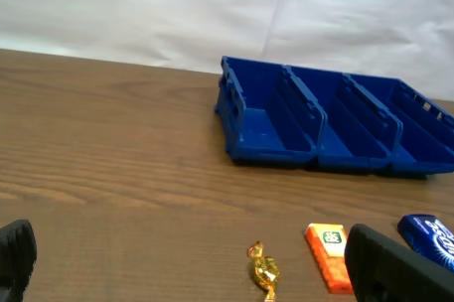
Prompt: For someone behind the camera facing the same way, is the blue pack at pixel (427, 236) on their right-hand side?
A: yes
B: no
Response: A: yes

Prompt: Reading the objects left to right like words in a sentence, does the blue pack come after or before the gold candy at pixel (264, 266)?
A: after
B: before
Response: A: after

